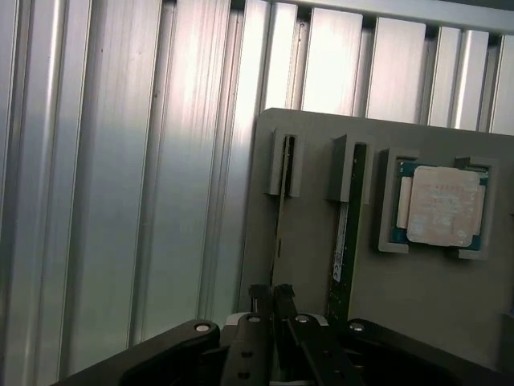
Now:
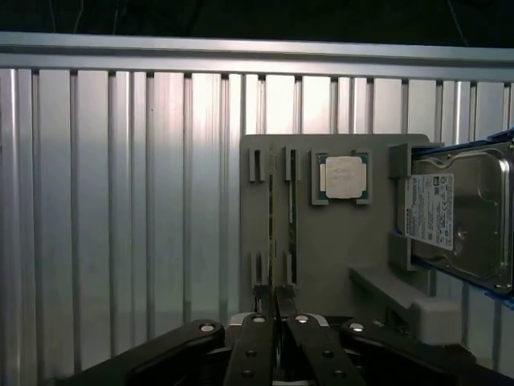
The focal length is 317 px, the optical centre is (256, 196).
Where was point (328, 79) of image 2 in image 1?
[422, 28]
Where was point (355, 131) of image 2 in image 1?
[460, 125]
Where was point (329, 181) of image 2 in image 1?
[416, 211]
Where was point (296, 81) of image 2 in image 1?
[364, 27]
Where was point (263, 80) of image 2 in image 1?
[304, 19]
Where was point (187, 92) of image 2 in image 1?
[167, 26]
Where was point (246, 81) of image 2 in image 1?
[275, 15]
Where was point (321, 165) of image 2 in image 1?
[405, 179]
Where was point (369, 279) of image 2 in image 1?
out of view
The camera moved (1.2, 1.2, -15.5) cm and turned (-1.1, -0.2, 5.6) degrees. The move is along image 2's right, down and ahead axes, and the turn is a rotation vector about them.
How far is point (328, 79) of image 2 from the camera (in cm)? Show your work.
In image 1: (422, 28)
Lens distortion: small
Without the rotation = (422, 28) rotated by (1.1, 0.2, -5.6) degrees = (408, 4)
Disparity in x = 408 − 328 = 80 px
Pixels from centre = 408 − 256 = 152 px
Depth = (focal length × move right − pixels from centre × move ahead) ÷ disparity = (317 × 1.2 − 152 × (-15.5)) ÷ 80 = (380.4 − (-2356)) ÷ 80 = 2736.4 ÷ 80 = 34.2 cm
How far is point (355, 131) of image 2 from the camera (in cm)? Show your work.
In image 1: (460, 125)
Lens distortion: small
Without the rotation = (460, 125) rotated by (1.1, 0.2, -5.6) degrees = (454, 99)
Disparity in x = 454 − 355 = 99 px
Pixels from centre = 454 − 256 = 198 px
Depth = (focal length × move right − pixels from centre × move ahead) ÷ disparity = (317 × 1.2 − 198 × (-15.5)) ÷ 99 = (380.4 − (-3069)) ÷ 99 = 3449.4 ÷ 99 = 34.8 cm
